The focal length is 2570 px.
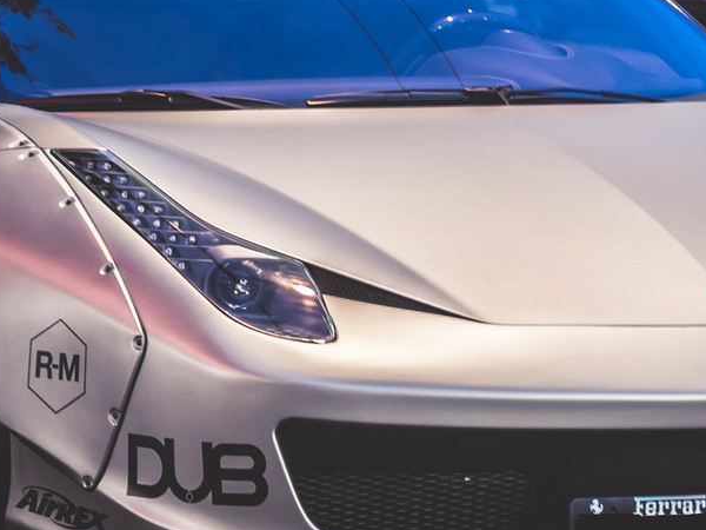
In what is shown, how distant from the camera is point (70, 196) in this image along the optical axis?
4330 millimetres

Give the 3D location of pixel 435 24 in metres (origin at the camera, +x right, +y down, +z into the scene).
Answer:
(0.17, -0.49, 5.26)

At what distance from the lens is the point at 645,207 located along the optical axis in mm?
4413

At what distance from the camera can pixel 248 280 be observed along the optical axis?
13.5ft

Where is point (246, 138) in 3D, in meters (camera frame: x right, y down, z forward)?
(-0.19, -0.22, 4.56)

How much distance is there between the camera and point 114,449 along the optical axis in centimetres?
414

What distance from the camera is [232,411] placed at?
398 centimetres

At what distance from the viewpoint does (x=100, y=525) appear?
418 cm

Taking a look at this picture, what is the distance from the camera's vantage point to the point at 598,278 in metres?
4.19

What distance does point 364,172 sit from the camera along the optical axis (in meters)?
4.41

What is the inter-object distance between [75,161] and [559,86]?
114 centimetres

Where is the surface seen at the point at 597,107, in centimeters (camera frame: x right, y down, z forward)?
(47, -30, 494)

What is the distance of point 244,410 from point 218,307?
0.18 metres

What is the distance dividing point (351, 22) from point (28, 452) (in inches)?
52.8

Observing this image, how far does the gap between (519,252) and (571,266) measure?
9cm

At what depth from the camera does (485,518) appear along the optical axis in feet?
13.2

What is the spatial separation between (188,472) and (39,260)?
498 millimetres

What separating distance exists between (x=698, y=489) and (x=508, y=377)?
0.35 metres
